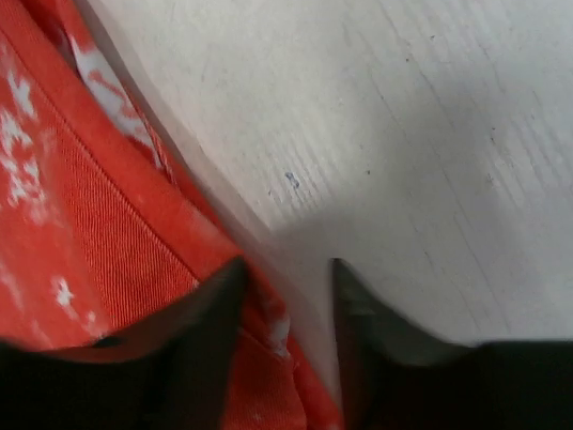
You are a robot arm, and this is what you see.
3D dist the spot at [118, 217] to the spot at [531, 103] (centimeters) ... 14.8
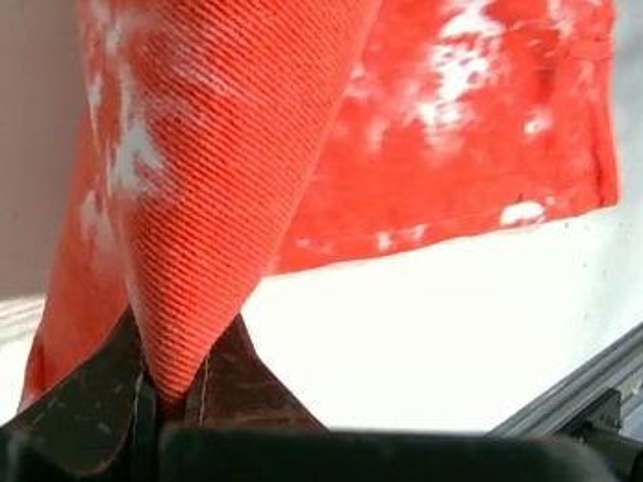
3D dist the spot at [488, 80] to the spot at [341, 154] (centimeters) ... 15.9
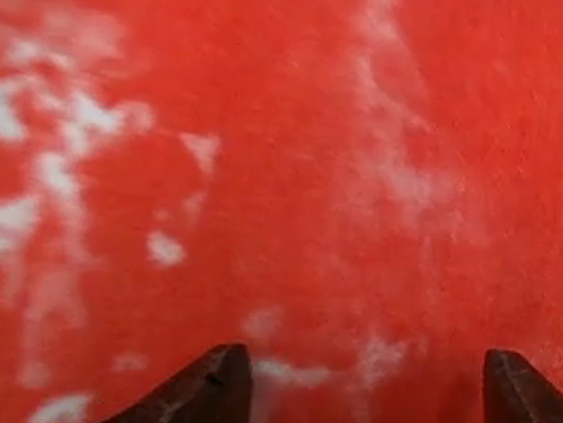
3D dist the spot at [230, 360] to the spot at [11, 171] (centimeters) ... 4.7
